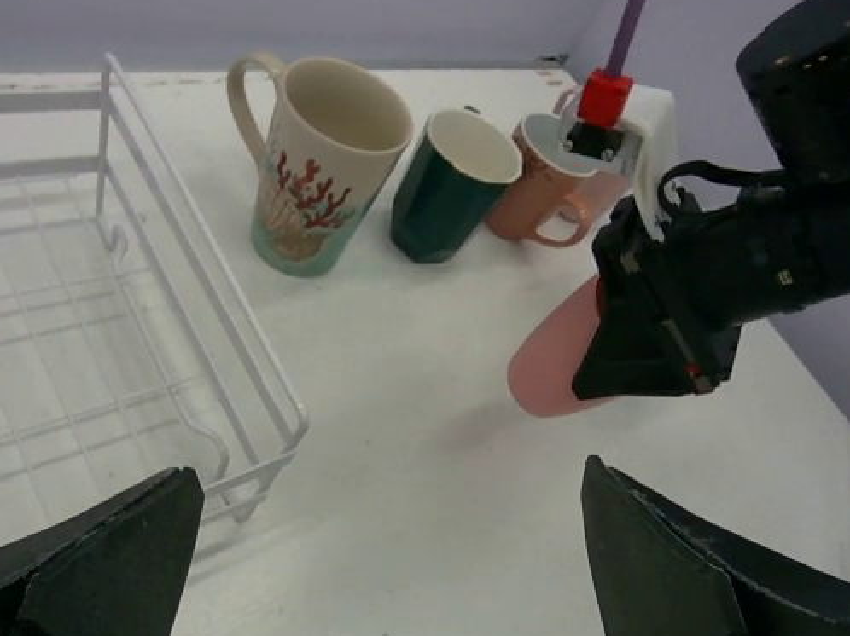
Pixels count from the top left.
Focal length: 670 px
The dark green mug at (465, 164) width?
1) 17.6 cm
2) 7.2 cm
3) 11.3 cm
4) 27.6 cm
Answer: 2)
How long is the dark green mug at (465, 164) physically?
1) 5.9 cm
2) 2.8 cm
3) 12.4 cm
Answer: 3)
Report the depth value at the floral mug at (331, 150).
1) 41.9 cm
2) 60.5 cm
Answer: 1)
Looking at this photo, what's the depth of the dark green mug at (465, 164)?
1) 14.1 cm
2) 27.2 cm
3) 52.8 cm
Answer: 3)
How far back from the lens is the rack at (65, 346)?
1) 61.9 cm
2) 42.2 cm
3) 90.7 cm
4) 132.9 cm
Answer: 2)
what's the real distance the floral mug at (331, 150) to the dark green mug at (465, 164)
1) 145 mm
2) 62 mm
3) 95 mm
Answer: 1)
